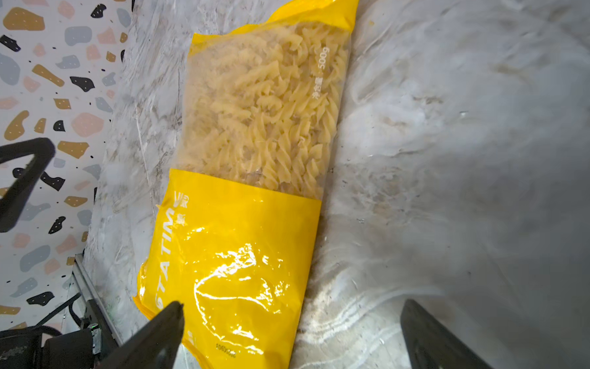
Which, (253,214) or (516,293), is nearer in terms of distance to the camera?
(516,293)

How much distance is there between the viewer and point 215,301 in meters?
0.153

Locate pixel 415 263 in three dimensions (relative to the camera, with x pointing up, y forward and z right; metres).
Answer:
(-0.039, 0.119, 0.065)

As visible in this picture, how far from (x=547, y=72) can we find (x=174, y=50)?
0.428m

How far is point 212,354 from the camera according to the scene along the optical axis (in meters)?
0.153

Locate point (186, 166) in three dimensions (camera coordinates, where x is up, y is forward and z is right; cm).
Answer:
(1.4, 18.5, -9.2)

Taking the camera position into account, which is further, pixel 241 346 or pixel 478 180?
pixel 241 346

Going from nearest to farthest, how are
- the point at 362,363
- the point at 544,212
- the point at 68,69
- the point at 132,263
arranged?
1. the point at 544,212
2. the point at 362,363
3. the point at 132,263
4. the point at 68,69

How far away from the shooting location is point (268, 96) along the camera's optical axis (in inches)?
6.36

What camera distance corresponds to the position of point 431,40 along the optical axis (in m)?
0.131

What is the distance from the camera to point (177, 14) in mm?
369

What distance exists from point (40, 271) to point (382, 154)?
31.66 inches

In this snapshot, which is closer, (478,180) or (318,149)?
(478,180)

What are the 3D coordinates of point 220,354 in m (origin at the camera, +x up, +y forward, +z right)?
(-0.109, 0.150, -0.052)

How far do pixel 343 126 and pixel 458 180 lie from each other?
77 millimetres

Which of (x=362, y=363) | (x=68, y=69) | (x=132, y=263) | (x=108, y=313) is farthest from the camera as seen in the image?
(x=68, y=69)

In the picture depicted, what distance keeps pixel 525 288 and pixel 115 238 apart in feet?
1.759

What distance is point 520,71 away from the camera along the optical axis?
106 mm

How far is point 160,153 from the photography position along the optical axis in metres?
0.336

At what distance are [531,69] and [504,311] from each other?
104 mm

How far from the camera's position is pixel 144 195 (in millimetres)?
351

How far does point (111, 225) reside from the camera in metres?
0.430

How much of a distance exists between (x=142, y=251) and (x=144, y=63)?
13.50 inches
